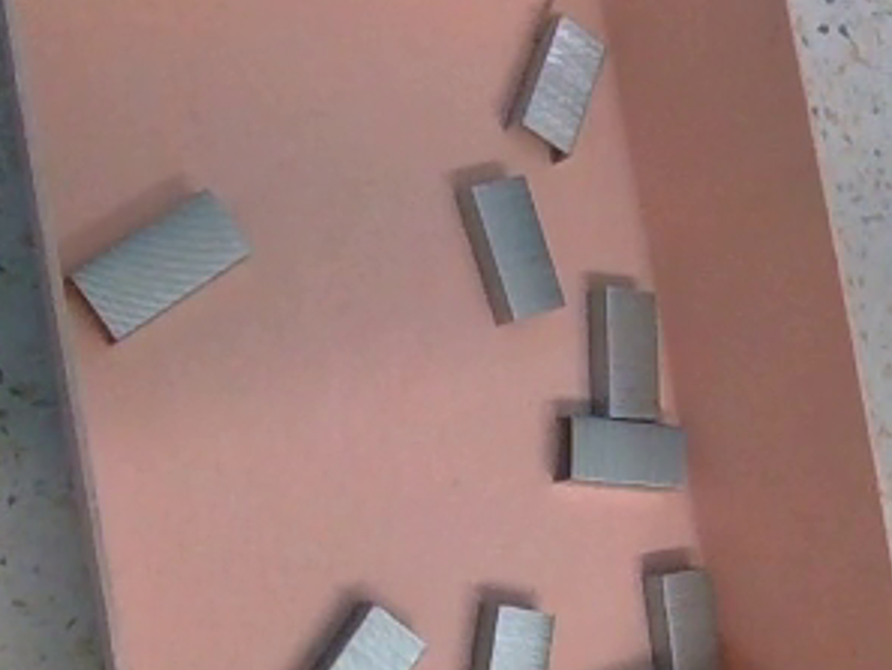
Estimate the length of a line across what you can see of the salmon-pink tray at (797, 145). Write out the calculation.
Real span ≈ 12.9 cm
Edge pixels: (72, 409), (838, 276)
Span in pixels = √((838 − 72)² + (409 − 276)²) = 777 px
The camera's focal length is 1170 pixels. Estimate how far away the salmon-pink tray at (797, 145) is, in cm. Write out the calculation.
Depth = focal length × real span / span in pixels = 1170 × 12.9 / 777 = 19.4 cm
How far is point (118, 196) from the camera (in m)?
0.185
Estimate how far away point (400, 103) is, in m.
0.212
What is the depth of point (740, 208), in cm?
21.6
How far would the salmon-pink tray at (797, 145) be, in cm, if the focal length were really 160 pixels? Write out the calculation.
Depth = focal length × real span / span in pixels = 160 × 12.9 / 777 = 2.7 cm
